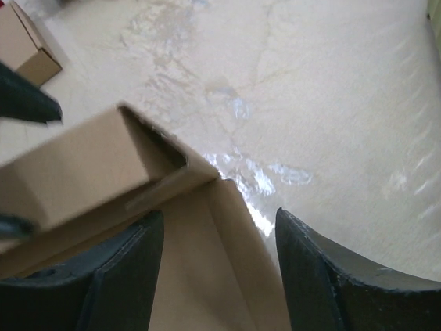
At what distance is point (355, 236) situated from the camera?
19.1cm

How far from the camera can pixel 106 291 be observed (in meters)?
0.076

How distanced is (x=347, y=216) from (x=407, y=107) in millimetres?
93

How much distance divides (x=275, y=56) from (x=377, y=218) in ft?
0.526

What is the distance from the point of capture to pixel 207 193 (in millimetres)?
228

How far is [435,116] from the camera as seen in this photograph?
21.1 cm

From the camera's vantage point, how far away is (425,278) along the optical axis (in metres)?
0.171

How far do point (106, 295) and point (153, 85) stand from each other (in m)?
0.250

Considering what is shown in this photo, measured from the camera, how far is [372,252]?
0.184 meters

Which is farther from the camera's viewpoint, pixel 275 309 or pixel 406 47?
pixel 406 47

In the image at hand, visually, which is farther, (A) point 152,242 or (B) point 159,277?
(B) point 159,277

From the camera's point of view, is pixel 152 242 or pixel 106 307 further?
pixel 152 242

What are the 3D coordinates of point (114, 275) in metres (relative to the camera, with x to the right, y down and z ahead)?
(-0.029, 0.029, 0.081)

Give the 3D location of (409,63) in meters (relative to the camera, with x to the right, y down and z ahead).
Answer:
(0.144, -0.078, 0.234)

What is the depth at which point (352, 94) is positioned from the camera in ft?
0.774

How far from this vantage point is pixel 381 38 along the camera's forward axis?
25.1cm

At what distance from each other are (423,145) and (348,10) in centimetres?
14.3
